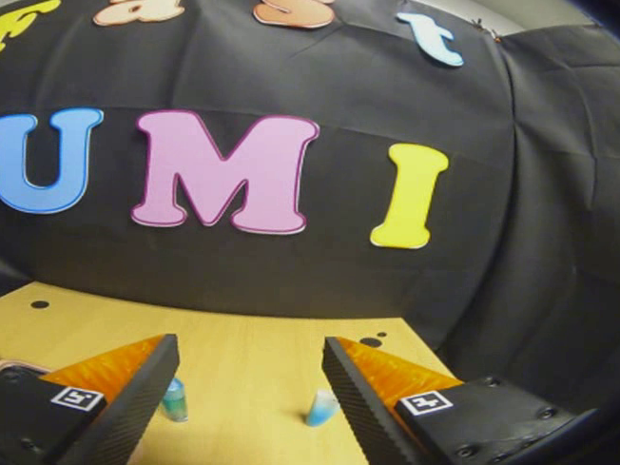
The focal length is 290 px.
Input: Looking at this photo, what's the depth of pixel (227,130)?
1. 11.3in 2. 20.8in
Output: 2. 20.8in
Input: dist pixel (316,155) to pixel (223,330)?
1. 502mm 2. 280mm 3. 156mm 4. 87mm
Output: 1. 502mm
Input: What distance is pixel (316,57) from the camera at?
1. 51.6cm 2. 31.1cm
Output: 1. 51.6cm
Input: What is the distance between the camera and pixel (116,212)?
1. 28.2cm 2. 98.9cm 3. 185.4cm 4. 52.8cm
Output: 4. 52.8cm
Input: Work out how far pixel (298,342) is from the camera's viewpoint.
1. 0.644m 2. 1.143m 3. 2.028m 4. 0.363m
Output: 1. 0.644m
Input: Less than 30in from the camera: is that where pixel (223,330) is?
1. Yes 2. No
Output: 1. Yes
